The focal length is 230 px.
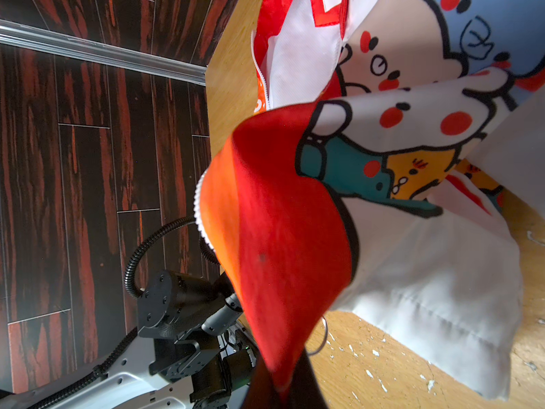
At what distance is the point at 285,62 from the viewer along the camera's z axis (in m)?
0.288

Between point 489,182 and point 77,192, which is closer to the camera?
point 489,182

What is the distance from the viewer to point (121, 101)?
0.699m

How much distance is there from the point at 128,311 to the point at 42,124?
20.54 inches

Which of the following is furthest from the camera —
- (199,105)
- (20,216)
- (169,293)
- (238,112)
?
(199,105)

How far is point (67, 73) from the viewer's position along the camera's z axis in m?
0.641

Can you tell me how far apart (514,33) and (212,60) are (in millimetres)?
720

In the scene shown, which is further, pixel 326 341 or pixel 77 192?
pixel 77 192

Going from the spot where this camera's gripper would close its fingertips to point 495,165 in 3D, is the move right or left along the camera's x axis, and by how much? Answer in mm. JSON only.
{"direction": "right", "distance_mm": 134}

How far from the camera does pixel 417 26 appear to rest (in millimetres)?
116

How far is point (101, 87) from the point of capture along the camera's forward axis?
67.7 centimetres

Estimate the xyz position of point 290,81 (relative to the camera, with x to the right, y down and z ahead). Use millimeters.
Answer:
(23, -147, 289)

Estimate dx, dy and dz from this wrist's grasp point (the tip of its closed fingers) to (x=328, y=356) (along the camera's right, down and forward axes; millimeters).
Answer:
(76, 149, 223)

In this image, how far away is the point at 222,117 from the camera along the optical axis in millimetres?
626

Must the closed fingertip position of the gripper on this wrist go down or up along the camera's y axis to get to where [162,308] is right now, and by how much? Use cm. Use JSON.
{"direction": "down", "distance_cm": 5.5}

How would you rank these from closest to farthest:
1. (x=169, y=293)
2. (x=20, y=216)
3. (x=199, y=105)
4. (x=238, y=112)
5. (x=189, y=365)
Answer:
(x=169, y=293)
(x=189, y=365)
(x=238, y=112)
(x=20, y=216)
(x=199, y=105)

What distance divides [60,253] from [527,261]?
86.4 cm

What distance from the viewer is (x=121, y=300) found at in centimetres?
67.8

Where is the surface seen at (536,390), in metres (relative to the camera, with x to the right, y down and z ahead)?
(0.173, 0.114, 0.144)

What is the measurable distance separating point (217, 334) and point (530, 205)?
0.333m

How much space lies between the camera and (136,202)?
0.707m

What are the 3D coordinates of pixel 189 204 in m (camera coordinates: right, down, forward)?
(-0.281, 0.000, 0.783)

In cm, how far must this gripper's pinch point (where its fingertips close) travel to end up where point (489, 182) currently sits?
16.5

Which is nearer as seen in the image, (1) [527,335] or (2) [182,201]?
(1) [527,335]

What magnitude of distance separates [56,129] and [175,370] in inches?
26.47

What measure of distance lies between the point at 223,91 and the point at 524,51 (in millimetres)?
610

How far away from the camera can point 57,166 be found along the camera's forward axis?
620 millimetres
